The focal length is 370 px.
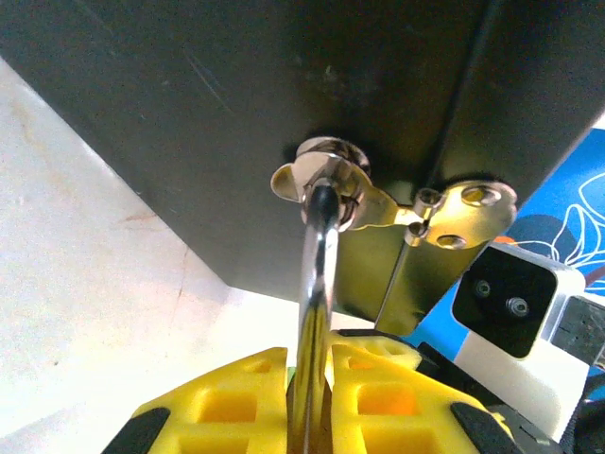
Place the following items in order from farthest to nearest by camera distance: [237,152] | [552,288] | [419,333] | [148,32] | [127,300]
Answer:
[419,333], [552,288], [127,300], [237,152], [148,32]

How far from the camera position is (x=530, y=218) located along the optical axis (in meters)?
0.594

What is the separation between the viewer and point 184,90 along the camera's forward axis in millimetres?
63

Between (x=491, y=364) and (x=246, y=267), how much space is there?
0.122m

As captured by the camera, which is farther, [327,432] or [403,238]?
[403,238]

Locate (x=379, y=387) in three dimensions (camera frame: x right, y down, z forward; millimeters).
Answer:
(15, 31, 71)

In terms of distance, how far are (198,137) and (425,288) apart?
0.080 m

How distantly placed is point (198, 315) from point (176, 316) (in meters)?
0.019

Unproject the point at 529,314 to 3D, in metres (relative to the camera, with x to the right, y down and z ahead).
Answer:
(0.094, 0.037, 0.153)

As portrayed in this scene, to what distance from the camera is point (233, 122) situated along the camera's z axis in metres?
0.067

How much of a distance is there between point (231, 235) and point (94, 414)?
0.203 ft

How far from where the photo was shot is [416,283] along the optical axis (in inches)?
4.42

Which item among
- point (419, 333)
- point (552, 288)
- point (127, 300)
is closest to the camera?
point (127, 300)

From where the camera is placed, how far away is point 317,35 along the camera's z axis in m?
0.049

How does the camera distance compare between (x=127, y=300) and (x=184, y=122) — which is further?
(x=127, y=300)

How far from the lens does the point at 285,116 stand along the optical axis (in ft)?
0.208

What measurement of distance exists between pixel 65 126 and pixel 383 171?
0.211ft

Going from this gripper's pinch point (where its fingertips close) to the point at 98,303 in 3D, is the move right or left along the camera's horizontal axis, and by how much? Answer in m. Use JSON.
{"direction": "left", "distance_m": 0.054}

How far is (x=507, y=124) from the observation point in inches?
2.13

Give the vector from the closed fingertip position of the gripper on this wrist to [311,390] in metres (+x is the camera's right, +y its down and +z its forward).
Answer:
(0.000, -0.005, -0.025)

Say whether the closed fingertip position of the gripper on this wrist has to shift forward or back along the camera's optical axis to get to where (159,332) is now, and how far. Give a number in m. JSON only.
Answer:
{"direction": "forward", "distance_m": 0.032}

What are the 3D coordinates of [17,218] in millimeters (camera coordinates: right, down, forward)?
(-53, -2, 69)

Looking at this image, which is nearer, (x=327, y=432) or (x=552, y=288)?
(x=327, y=432)

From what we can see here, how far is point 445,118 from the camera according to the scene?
0.184ft

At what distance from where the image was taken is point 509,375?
16.3cm

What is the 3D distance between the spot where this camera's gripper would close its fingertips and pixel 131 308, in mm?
55
